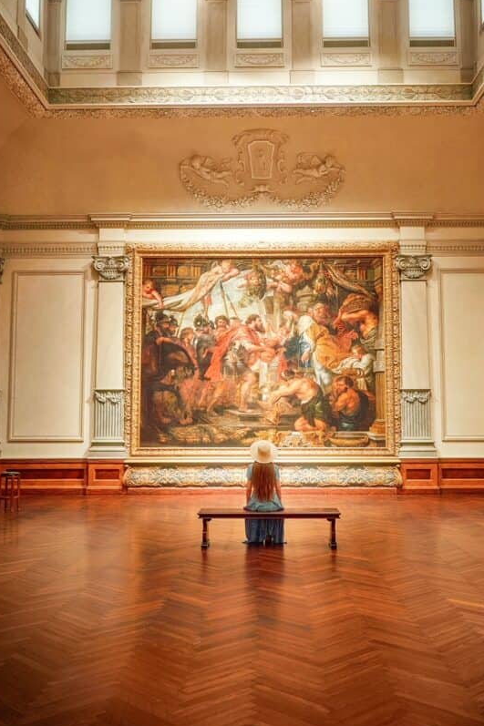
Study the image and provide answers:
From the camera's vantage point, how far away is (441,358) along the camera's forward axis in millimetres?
13224

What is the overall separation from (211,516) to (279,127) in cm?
838

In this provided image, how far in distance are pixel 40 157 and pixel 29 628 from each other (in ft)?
35.4

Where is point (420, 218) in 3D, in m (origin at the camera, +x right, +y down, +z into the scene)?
(3.44, -2.79, 13.25)

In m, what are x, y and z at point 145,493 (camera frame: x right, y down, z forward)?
(-1.79, 2.41, 13.00)

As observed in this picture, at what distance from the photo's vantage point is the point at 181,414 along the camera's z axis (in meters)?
13.2

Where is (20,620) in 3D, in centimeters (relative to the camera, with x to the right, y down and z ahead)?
(-152, 178, 487)

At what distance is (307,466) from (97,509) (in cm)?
397

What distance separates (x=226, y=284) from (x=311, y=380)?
2.46 meters

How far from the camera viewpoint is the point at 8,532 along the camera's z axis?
8.74 metres

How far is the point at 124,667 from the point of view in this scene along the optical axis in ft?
13.0

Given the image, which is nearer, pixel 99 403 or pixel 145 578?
pixel 145 578

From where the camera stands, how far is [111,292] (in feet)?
44.0

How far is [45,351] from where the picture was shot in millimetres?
13407

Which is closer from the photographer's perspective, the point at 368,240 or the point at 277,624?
the point at 277,624

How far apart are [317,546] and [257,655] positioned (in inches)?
138

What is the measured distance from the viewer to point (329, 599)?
17.5 feet

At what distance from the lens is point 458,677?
3.78 m

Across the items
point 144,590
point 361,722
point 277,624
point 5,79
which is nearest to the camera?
point 361,722

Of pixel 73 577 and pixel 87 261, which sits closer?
pixel 73 577

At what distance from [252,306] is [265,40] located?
476cm

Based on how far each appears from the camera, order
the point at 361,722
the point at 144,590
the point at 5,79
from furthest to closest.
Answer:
1. the point at 5,79
2. the point at 144,590
3. the point at 361,722

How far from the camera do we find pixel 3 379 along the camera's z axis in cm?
1337
